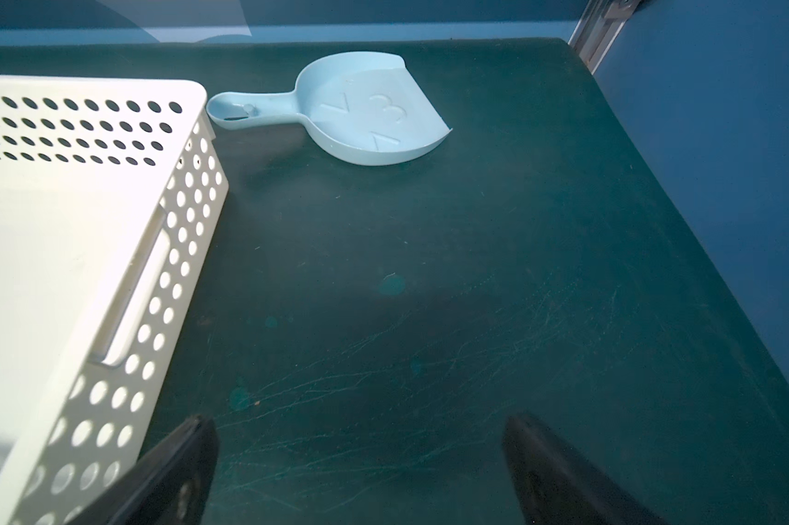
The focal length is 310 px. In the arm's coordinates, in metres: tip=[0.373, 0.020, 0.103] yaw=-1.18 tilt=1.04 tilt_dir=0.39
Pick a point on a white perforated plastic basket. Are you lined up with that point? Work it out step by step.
White perforated plastic basket: at (69, 187)
Where the gripper would land if it went straight down: (354, 460)
Error right in the picture ≈ -0.246 m
Error up in the picture ≈ 0.183 m
Picture right, in the arm's axes = (cos(yaw), sin(yaw)) = (cos(-1.18), sin(-1.18)) = (0.381, -0.925)
Picture up, in the arm's axes = (-sin(yaw), cos(yaw)) = (0.925, 0.381)
Move = error right * picture right + error up * picture up = -0.246 * (0.381, -0.925) + 0.183 * (0.925, 0.381) = (0.076, 0.297) m
New position = tip + move = (0.373, 0.020) + (0.076, 0.297) = (0.449, 0.317) m
Length of the move = sqrt(0.076^2 + 0.297^2) = 0.307 m
Lined up (within 0.02 m)? 0.307 >= 0.02, so no
